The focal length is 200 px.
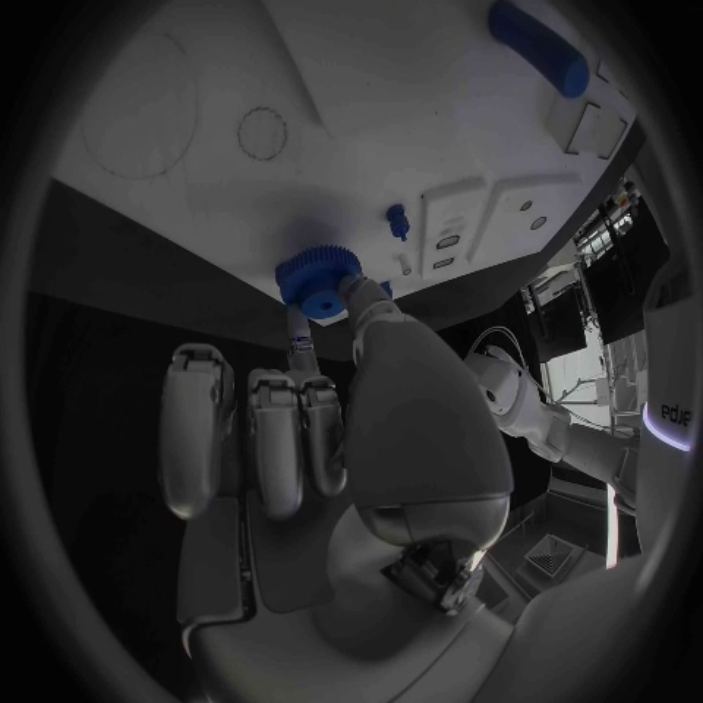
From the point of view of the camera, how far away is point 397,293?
0.890ft

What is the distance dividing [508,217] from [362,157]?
0.154 metres

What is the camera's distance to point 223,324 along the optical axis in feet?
0.733

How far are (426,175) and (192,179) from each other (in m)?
0.139

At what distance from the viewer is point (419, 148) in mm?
86

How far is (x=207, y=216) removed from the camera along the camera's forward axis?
0.295 feet

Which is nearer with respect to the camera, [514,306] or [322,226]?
[322,226]

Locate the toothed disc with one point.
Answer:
(317, 280)

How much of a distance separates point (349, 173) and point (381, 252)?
0.086 metres

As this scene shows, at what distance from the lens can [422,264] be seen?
197 mm

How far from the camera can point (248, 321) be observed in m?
0.240

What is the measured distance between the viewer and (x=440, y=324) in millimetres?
531

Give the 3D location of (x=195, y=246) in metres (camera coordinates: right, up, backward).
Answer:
(-0.105, 0.058, -0.105)

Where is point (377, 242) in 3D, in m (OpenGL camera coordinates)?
(0.027, 0.077, -0.162)

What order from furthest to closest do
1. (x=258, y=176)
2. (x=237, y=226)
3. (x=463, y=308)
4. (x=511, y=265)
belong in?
(x=463, y=308)
(x=511, y=265)
(x=237, y=226)
(x=258, y=176)

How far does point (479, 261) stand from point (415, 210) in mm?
146

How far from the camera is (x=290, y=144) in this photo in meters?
0.073
